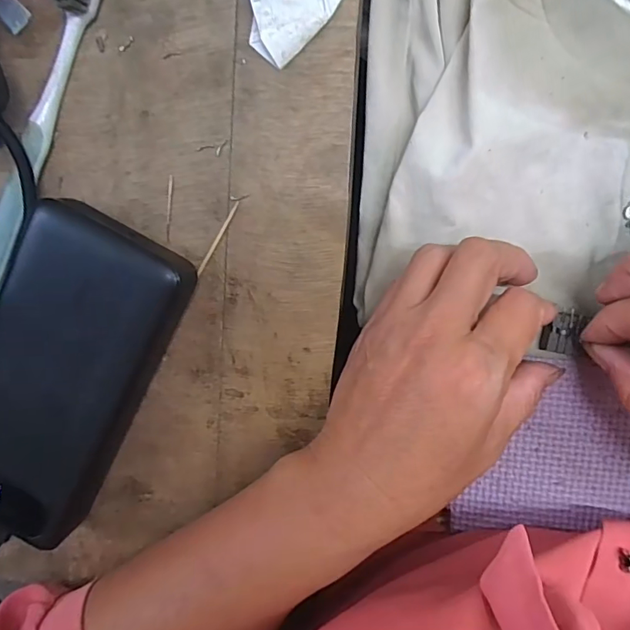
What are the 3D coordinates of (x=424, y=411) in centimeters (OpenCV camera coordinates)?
(4.0, 3.5, 17.4)

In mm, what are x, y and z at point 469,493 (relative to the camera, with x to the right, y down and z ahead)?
(82, 95, 254)

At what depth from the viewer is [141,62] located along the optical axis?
0.202 m

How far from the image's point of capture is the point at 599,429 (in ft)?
0.780

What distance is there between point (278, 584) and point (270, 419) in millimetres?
69

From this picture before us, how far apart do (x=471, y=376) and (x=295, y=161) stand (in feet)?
0.380

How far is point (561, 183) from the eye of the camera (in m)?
0.211

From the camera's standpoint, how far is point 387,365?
187 mm

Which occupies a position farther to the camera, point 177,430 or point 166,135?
point 177,430

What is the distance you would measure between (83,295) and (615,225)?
23.7 cm

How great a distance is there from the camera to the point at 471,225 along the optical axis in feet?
0.707

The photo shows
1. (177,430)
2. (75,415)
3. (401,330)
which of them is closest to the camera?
(401,330)

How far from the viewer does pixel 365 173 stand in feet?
0.771

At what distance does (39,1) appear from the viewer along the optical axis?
0.203m

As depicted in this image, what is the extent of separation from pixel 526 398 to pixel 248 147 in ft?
0.537

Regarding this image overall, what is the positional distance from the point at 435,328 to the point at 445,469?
0.052 metres

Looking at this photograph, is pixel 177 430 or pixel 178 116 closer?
pixel 178 116

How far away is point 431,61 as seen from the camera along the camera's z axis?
21.3 centimetres

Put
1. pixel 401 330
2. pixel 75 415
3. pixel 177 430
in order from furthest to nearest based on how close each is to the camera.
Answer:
pixel 177 430 → pixel 75 415 → pixel 401 330

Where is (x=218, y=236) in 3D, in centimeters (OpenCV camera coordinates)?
(-4.4, -3.6, 21.4)

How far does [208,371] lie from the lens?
229 millimetres

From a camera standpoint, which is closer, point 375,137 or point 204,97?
point 204,97

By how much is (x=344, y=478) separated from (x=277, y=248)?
102 millimetres
